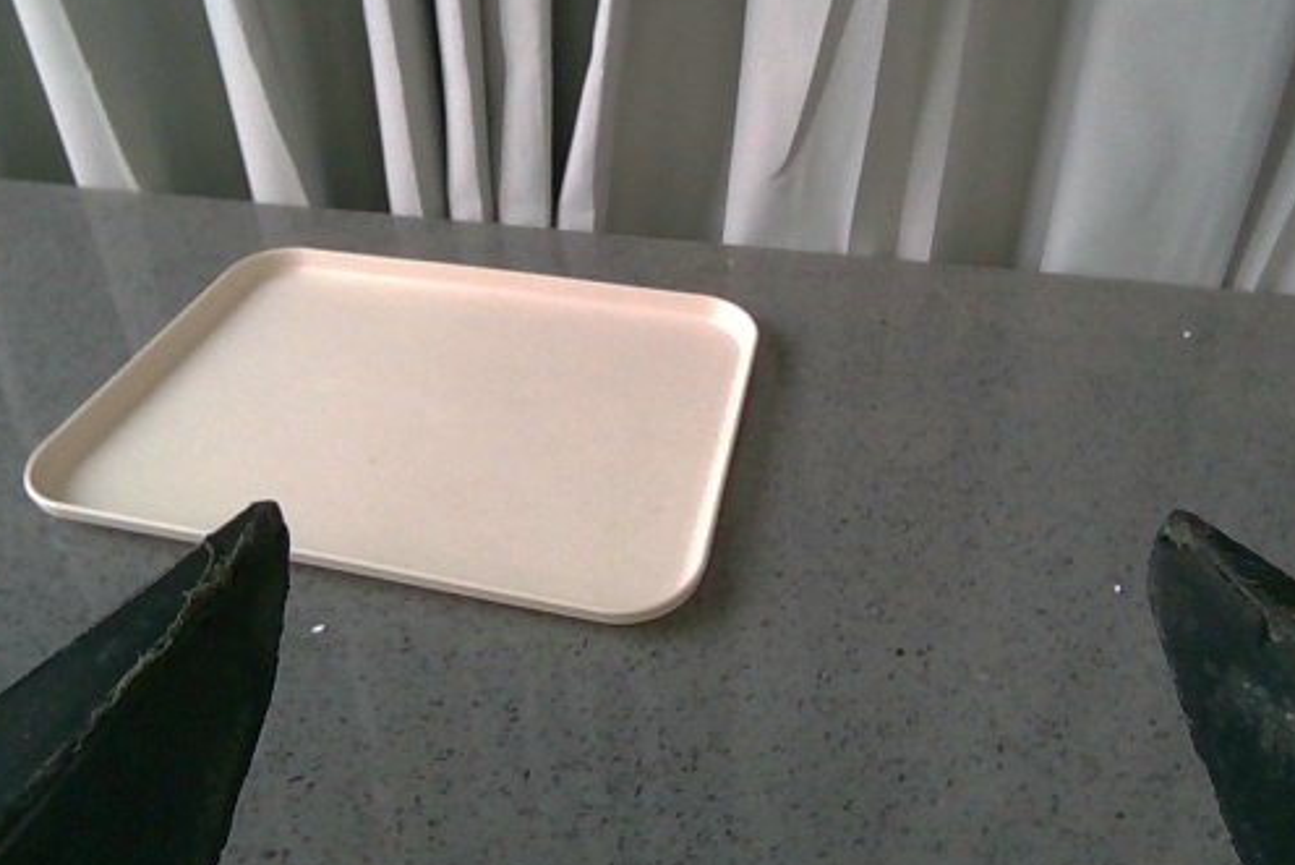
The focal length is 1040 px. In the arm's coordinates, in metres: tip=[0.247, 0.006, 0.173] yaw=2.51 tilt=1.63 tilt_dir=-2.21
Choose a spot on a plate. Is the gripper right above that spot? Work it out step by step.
Plate: at (413, 424)
Where the gripper would land: below the image
Offset right in the image ≈ -0.117 m
Offset up in the image ≈ 0.337 m
Image right, in the arm's axes = (cos(yaw), sin(yaw)) = (cos(2.51), sin(2.51)) = (-0.807, 0.590)
Image up, in the arm's axes = (-sin(yaw), cos(yaw)) = (-0.590, -0.807)
Move = offset right × image right + offset up × image up = -0.117 × (-0.807, 0.590) + 0.337 × (-0.590, -0.807) = (-0.104, -0.341) m
Goal = tip + move = (0.247, 0.006) + (-0.104, -0.341) = (0.143, -0.335) m
Length of the move = √((-0.104)² + (-0.341)²) = 0.357 m
Lined up (within 0.02 m)? 0.357 ≥ 0.02, so no
